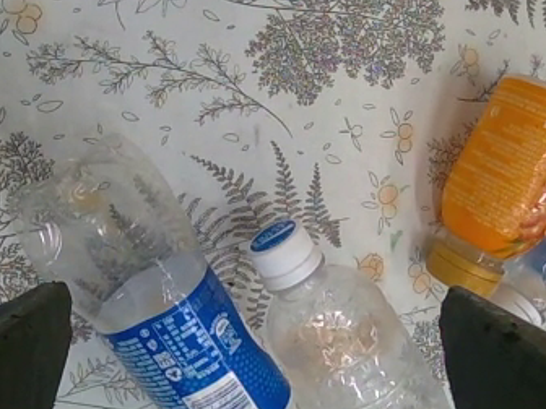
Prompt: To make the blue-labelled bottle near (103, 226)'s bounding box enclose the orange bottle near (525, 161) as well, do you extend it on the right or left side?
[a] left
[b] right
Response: [b] right

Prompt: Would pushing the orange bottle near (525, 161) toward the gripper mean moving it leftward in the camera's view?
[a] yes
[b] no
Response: [a] yes

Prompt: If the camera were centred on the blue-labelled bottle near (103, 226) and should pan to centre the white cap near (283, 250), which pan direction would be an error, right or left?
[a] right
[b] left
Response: [b] left

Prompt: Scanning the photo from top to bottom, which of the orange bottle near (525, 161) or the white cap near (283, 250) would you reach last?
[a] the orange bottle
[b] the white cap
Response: [b] the white cap

